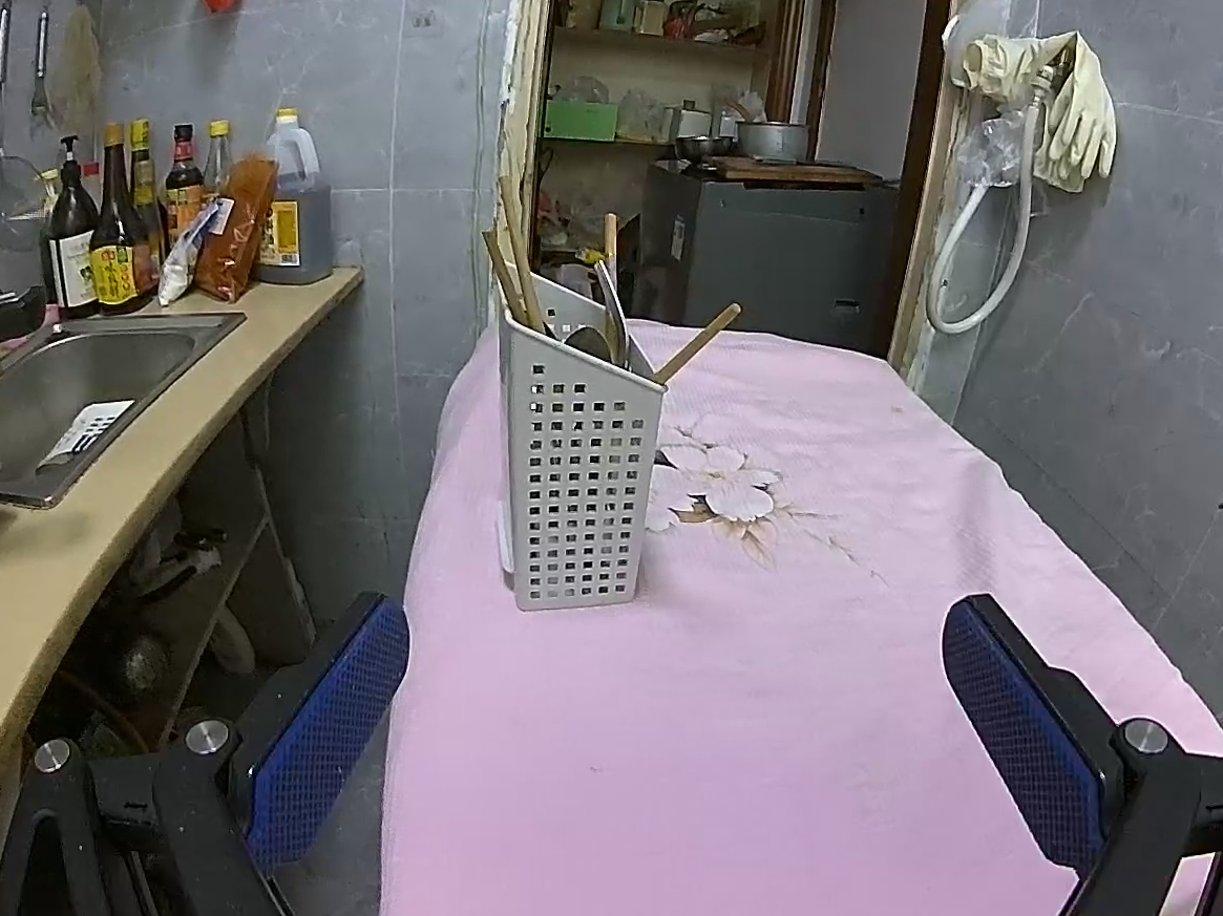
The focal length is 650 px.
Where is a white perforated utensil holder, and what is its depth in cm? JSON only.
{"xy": [584, 416], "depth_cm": 29.4}
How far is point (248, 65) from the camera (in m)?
0.697
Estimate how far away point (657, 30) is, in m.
1.897
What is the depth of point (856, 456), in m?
0.547
